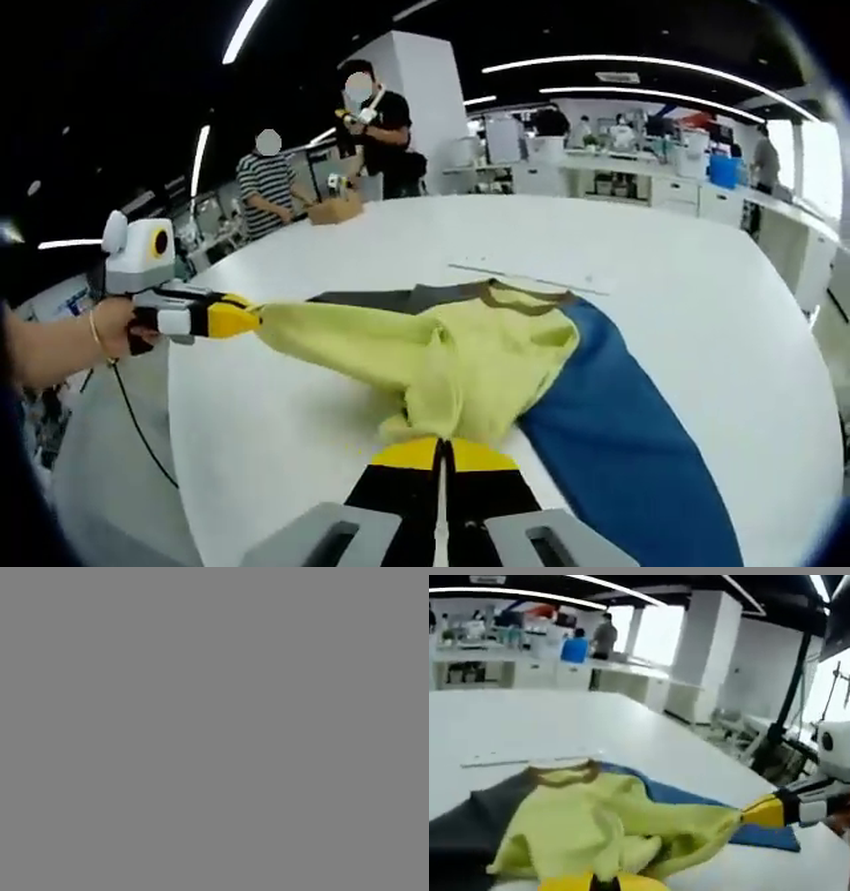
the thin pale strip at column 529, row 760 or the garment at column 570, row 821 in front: garment
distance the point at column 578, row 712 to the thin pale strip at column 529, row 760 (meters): 0.37
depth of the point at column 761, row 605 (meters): 3.77
